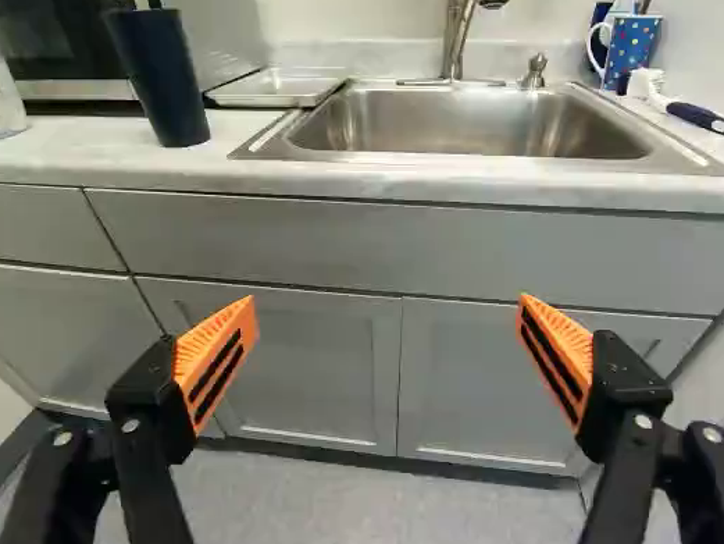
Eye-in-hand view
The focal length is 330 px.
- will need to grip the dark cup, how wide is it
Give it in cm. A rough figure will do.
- ~8 cm.
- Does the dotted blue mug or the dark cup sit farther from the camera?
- The dotted blue mug.
